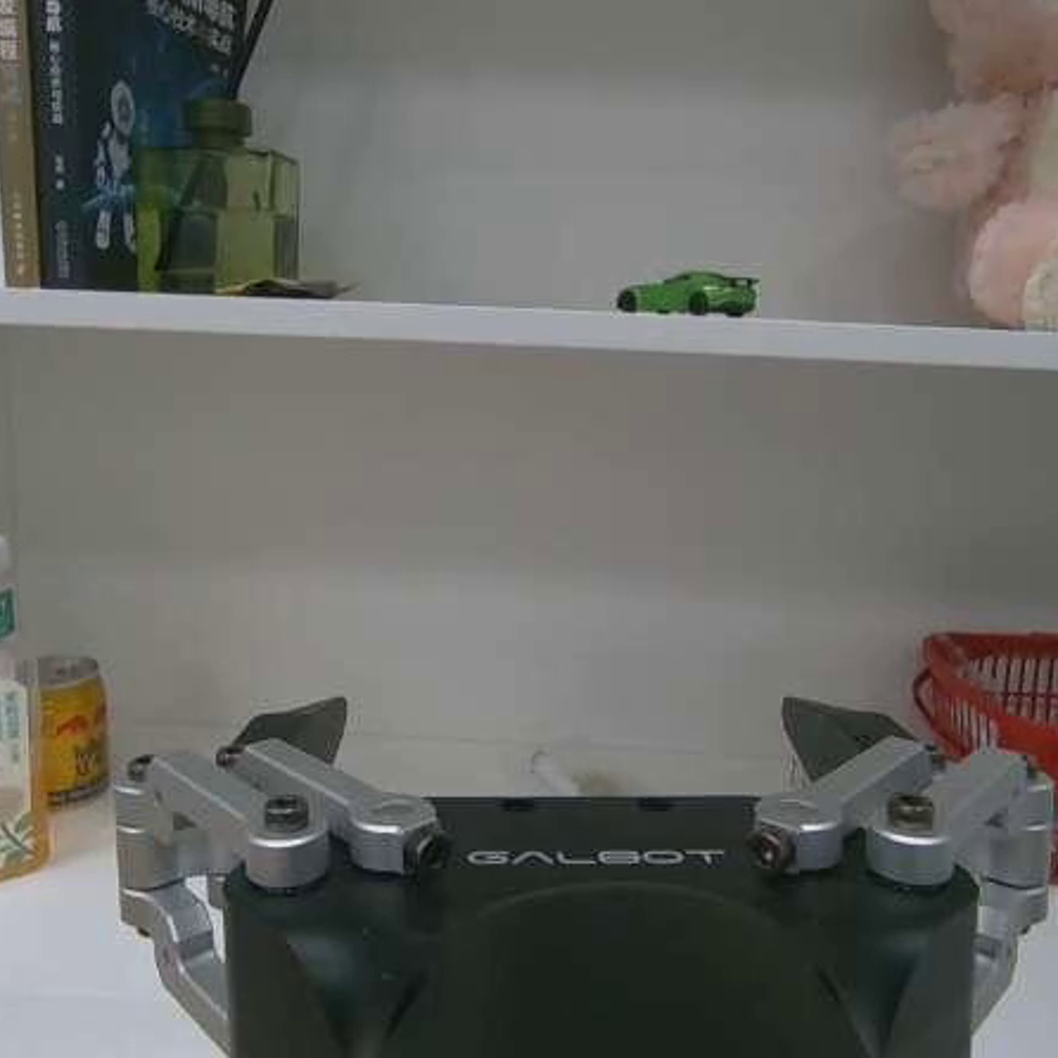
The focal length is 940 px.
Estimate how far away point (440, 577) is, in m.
0.740
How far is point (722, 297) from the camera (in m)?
0.499
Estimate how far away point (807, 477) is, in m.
0.713
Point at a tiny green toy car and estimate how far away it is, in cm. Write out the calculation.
Position in the image: (700, 292)
Opposite edges: (625, 290), (755, 295)
Size in the image = √((755 - 625)² + (295 - 290)²) = 130 px
Actual size ≈ 7.4 cm
Depth = focal length · actual size / size in the image = 940 · 7.4 / 130 = 53.5 cm
